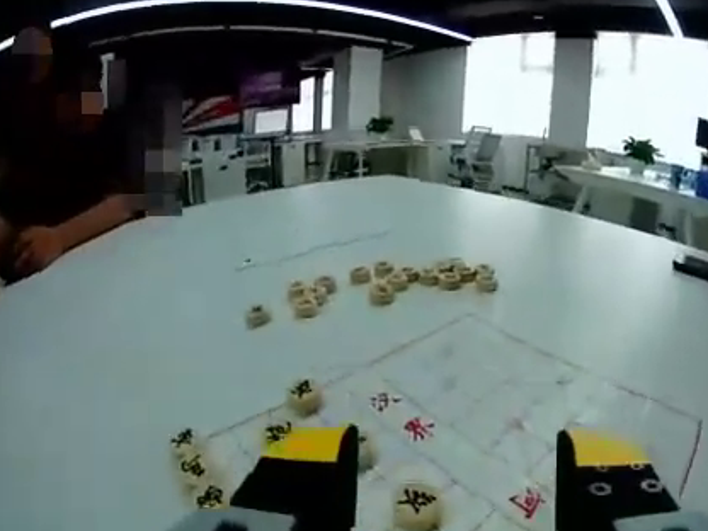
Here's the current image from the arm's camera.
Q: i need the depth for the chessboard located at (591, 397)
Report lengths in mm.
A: In this image, the depth of the chessboard located at (591, 397) is roughly 212 mm.
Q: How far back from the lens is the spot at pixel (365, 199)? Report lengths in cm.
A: The estimated depth of the spot at pixel (365, 199) from the camera is 89.0 cm.
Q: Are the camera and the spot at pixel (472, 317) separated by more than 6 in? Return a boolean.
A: True
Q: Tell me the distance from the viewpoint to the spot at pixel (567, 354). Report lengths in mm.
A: Along the camera's viewing axis, the spot at pixel (567, 354) is 265 mm out.
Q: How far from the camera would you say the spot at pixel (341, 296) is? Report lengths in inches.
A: Looking through the camera, the spot at pixel (341, 296) is about 15.9 in away.
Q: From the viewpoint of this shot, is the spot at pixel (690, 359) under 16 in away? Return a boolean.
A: True
